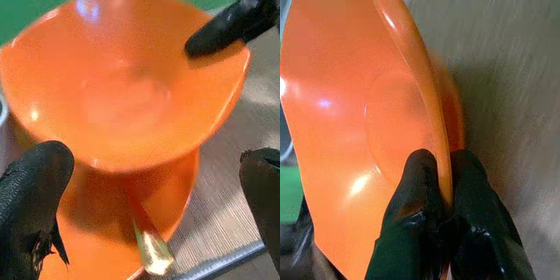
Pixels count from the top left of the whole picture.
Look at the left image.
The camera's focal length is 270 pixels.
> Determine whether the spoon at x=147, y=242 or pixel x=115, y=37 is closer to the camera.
That would be the spoon at x=147, y=242.
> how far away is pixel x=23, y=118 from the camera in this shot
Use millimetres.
Looks like 171 mm.
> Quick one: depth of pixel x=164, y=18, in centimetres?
Its depth is about 23.6 cm.
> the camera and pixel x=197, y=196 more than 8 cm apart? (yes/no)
yes
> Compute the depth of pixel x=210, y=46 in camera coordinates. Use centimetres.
Maybe 20.9 cm.
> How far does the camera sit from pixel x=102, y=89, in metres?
0.250 m, roughly.
